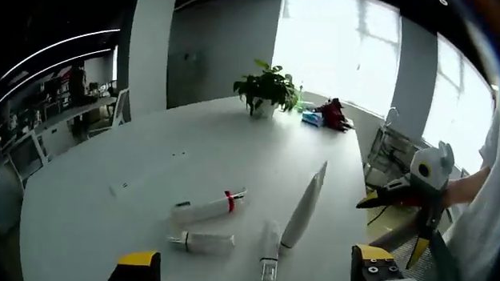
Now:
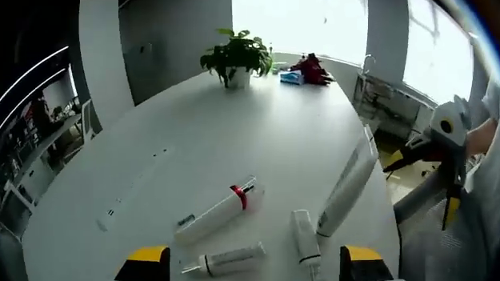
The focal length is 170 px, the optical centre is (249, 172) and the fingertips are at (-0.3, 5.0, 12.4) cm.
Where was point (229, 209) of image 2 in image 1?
[219, 207]
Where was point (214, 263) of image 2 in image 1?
[192, 241]
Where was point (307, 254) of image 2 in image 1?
[267, 256]
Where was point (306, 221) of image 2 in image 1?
[275, 230]
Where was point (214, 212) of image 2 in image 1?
[206, 207]
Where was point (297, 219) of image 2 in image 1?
[269, 227]
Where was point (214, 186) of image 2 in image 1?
[214, 188]
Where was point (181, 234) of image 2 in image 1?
[176, 212]
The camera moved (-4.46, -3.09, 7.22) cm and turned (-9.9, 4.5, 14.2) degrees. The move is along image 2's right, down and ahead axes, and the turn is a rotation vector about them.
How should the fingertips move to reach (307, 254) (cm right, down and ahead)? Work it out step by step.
Same point in image 1: (267, 256)
Lens distortion: too large to triangulate
Depth ≈ 20.3 cm
Right of the camera ≈ 7.9 cm
Down from the camera ≈ 11.4 cm
From the fingertips = (right, down, depth) − fingertips = (7.9, 11.4, 20.3) − (-0.3, 5.0, 12.4) = (8.2, 6.4, 7.9) cm
Between the fingers? no
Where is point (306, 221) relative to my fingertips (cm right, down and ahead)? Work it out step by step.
Same point in image 1: (275, 230)
Lens distortion: small
Corrected for the turn = (275, 230) rotated by (9.9, -4.5, -14.2) degrees = (270, 193)
Disparity in x = 270 − 306 = -36 px
Pixels from centre = 270 − 249 = 21 px
Depth = (focal length × move right − pixels from centre × move ahead) ÷ disparity = (170 × (-4.46) − 21 × 7.22) ÷ (-36) = (-758.2 − 151.62) ÷ (-36) = -909.82 ÷ (-36) = 25.3 cm
Right of the camera ≈ 9.1 cm
Down from the camera ≈ 7.9 cm
From the fingertips = (right, down, depth) − fingertips = (9.1, 7.9, 25.3) − (-0.3, 5.0, 12.4) = (9.4, 2.9, 12.9) cm
Between the fingers? no
